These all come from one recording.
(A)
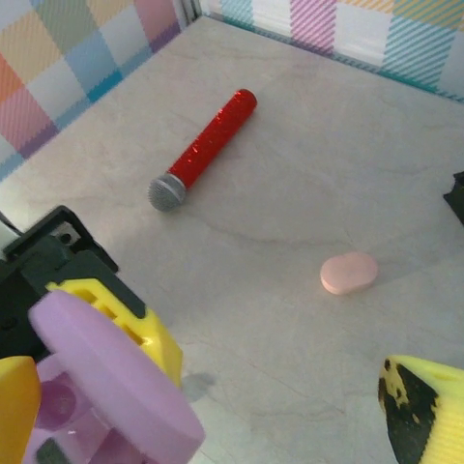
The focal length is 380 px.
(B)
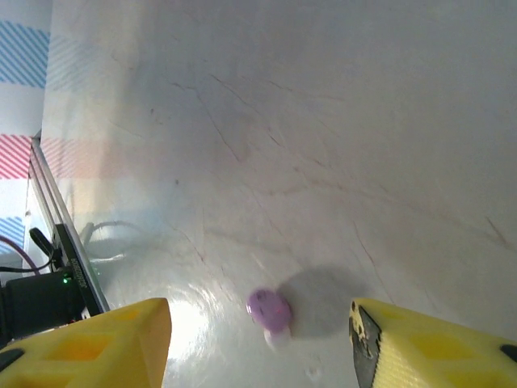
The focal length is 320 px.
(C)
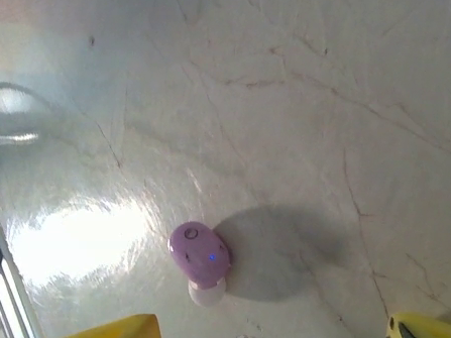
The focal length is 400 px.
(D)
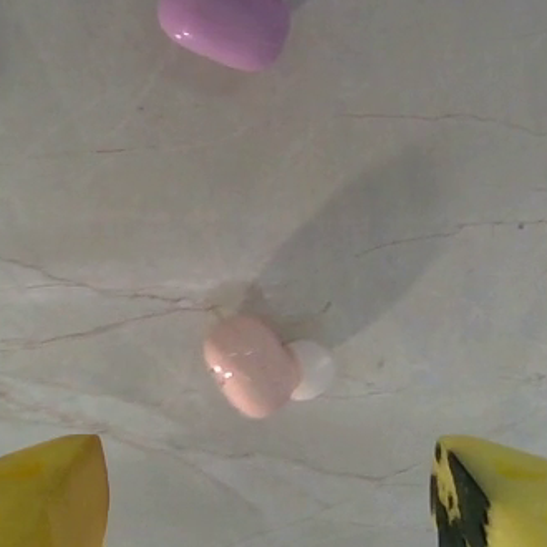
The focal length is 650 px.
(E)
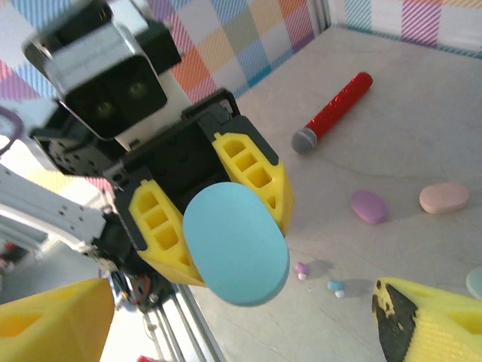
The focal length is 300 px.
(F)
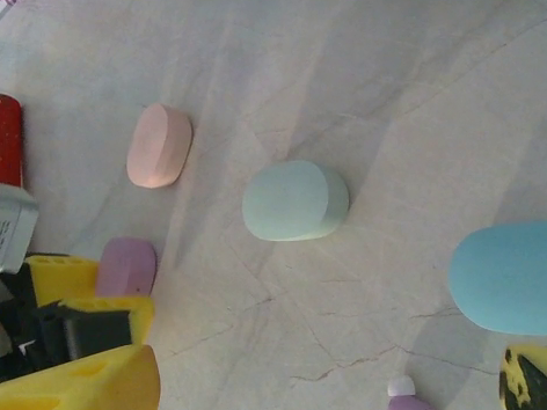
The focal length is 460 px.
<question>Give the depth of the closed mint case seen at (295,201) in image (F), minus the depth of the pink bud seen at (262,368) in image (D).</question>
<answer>9.7 cm</answer>
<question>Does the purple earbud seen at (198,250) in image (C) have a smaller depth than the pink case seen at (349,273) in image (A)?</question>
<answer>yes</answer>
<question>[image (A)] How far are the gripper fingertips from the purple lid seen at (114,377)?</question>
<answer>approximately 2.3 cm</answer>
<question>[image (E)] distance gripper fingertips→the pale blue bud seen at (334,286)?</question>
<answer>approximately 37.5 cm</answer>
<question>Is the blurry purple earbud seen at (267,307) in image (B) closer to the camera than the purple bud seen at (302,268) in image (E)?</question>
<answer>yes</answer>
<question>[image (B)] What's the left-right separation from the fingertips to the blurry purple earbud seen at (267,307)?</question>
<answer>right by 0.4 cm</answer>
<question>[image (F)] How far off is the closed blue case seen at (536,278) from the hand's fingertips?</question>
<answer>approximately 10.1 cm</answer>
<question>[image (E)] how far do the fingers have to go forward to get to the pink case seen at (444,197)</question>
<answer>approximately 30.1 cm</answer>
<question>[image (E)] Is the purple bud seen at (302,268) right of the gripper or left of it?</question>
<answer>right</answer>
